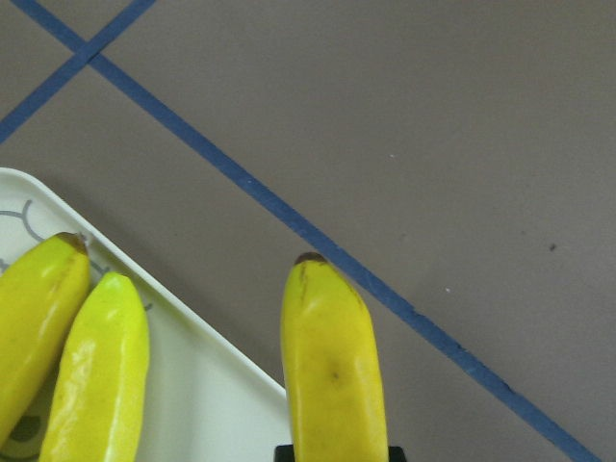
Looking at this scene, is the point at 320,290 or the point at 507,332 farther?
the point at 507,332

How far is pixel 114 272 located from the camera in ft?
0.710

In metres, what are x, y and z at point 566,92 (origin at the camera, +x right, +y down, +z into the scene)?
(0.164, -0.089, 0.283)

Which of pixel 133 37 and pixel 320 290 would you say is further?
pixel 133 37

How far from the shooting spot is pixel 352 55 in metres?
0.275

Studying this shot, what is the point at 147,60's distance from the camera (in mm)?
261

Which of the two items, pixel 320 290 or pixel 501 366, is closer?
pixel 320 290

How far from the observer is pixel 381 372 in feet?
0.777

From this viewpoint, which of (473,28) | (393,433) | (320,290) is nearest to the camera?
(320,290)

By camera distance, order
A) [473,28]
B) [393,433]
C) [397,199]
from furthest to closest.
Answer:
[473,28] → [397,199] → [393,433]

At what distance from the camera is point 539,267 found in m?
0.257

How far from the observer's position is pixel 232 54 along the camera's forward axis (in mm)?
267

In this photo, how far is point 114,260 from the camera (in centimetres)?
23.3

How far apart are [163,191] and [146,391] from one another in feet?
0.344

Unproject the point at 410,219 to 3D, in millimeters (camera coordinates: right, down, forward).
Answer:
(58, -8, 256)

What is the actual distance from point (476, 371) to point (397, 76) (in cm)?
17.8

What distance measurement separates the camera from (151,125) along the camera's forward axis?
0.253 m

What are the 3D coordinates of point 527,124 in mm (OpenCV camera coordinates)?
(135, -67, 276)

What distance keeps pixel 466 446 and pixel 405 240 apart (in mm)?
113

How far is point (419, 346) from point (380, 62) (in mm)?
171

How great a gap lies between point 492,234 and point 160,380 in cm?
19.8

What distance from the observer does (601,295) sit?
25.8 centimetres

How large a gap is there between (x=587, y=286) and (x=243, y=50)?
0.802 ft
